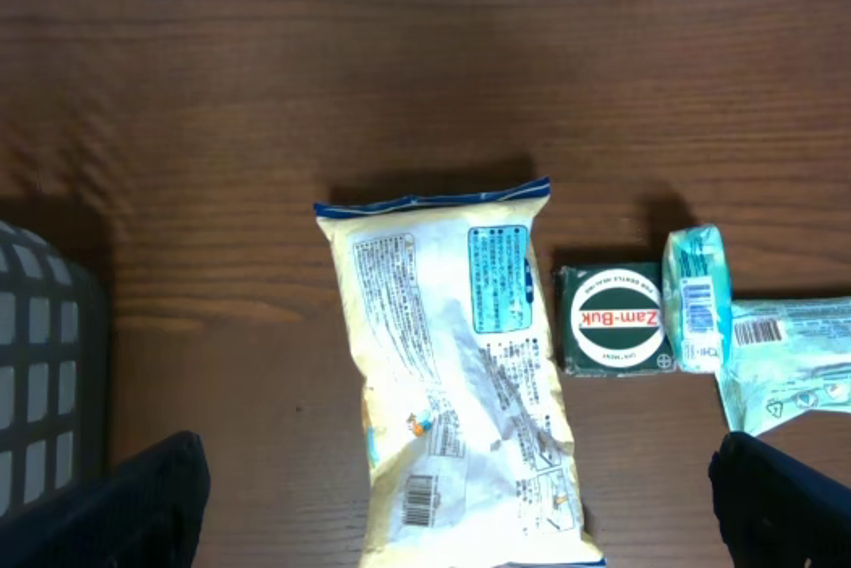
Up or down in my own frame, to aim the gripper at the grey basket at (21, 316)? down
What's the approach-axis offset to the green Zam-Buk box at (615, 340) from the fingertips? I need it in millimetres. 180mm
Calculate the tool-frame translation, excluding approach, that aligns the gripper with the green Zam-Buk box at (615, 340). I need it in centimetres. right: 9.1cm and down: 9.0cm
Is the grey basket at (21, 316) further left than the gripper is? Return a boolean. true
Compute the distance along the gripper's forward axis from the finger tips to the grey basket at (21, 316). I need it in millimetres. 132mm
